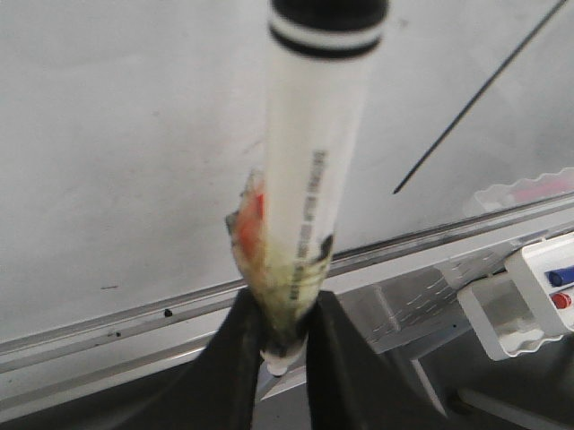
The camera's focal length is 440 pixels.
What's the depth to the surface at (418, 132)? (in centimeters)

14.9 cm

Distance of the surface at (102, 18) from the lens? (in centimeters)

7.5 cm

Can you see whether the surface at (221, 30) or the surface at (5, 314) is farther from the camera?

the surface at (5, 314)

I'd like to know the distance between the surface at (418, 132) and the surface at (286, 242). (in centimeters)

8.4 cm

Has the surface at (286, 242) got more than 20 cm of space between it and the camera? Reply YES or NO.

NO

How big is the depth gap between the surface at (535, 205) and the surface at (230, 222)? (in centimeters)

17.8 cm

